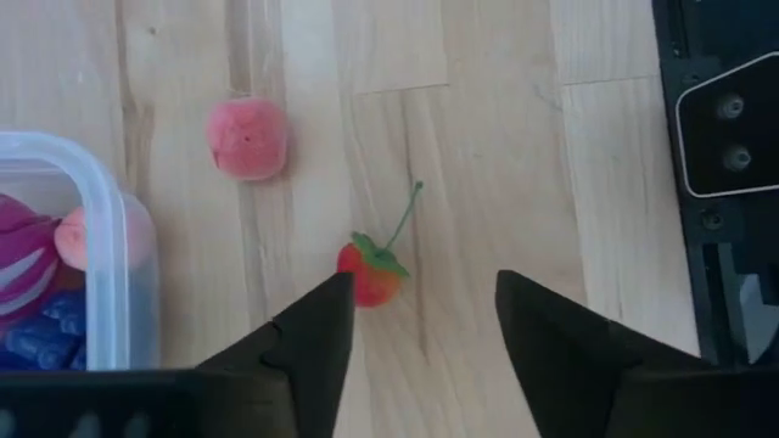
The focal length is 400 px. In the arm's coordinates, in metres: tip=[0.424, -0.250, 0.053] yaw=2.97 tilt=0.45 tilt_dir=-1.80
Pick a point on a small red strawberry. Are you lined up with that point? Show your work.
Small red strawberry: at (369, 260)
Going straight down, the gripper lands at: (414, 281)
Error right in the image ≈ -0.018 m
Error up in the image ≈ 0.008 m
Image right, in the arm's axes = (cos(yaw), sin(yaw)) = (cos(2.97), sin(2.97)) = (-0.985, 0.171)
Image up, in the arm's axes = (-sin(yaw), cos(yaw)) = (-0.171, -0.985)
Move = error right * image right + error up * image up = -0.018 * (-0.985, 0.171) + 0.008 * (-0.171, -0.985) = (0.016, -0.011) m
New position = tip + move = (0.424, -0.250) + (0.016, -0.011) = (0.440, -0.261) m
Length of the move = sqrt(0.016^2 + (-0.011)^2) = 0.019 m
Lined up (within 0.02 m)? 0.019 < 0.02, so yes
